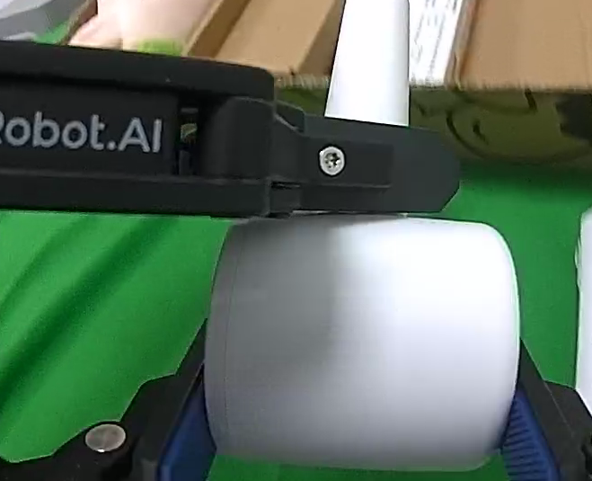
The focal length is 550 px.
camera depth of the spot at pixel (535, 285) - 212mm.
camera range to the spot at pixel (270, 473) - 188mm.
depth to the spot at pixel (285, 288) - 97mm.
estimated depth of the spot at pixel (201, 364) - 99mm.
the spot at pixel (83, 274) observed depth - 276mm.
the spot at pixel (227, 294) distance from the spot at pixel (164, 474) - 36mm.
